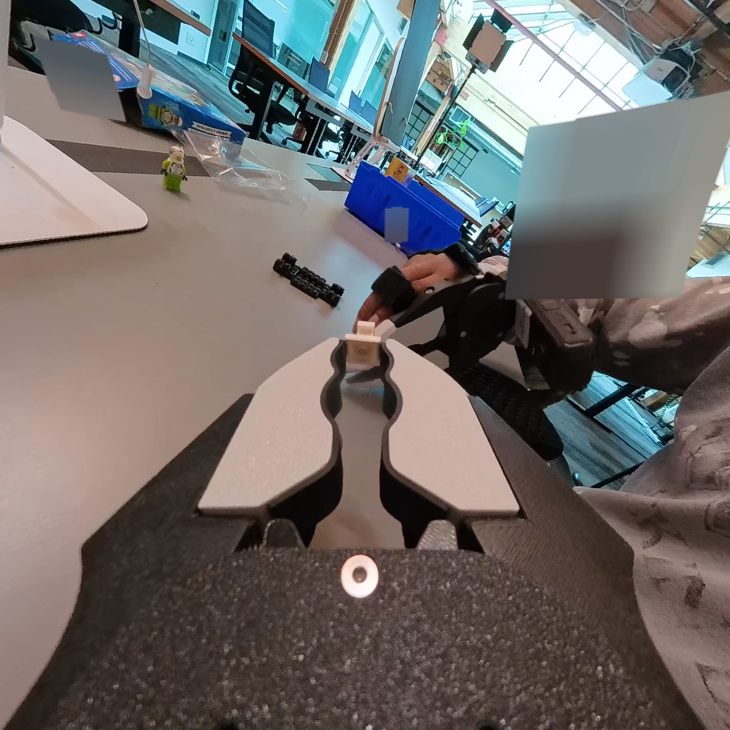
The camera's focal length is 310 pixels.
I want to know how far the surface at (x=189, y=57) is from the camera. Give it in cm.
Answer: The surface at (x=189, y=57) lies at roughly 468.0 cm from the camera.
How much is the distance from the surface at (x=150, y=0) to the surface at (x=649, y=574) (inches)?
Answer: The vector from the surface at (x=150, y=0) to the surface at (x=649, y=574) has a length of 90.9 in.
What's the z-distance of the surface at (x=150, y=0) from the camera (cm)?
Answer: The estimated depth of the surface at (x=150, y=0) from the camera is 130.8 cm.
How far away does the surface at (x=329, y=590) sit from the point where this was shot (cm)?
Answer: Along the camera's viewing axis, the surface at (x=329, y=590) is 4.7 cm out.
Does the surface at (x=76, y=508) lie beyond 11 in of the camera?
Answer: No
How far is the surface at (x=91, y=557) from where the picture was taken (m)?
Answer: In camera coordinates, the surface at (x=91, y=557) has a depth of 0.108 m.
